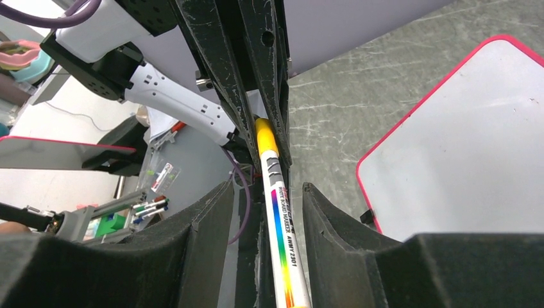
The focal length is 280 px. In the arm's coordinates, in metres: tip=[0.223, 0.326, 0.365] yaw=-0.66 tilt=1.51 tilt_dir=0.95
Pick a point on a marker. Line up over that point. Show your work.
Marker: pixel (289, 282)
Spot straight below the gripper: (401, 290)
Offset right in the image: about 0.027 m (as if seen from straight overhead; perspective puts the point's pixel left of the landing spot)
Offset up in the image: about -0.054 m (as if seen from straight overhead; perspective puts the point's pixel above the landing spot)
Image right, in the arm's axes = (cos(yaw), sin(yaw)) = (cos(-0.66), sin(-0.66)) = (0.790, -0.613)
Image up, in the arm's axes = (-sin(yaw), cos(yaw)) = (0.613, 0.790)
Move = offset right * image right + offset up * image up = 0.027 * (0.790, -0.613) + (-0.054) * (0.613, 0.790) = (-0.012, -0.059) m
New position = tip + move = (0.223, 0.326) + (-0.012, -0.059) = (0.211, 0.267) m
Distance to move = sqrt((-0.012)^2 + (-0.059)^2) = 0.060 m
Already lined up (within 0.02 m)? 0.060 >= 0.02, so no
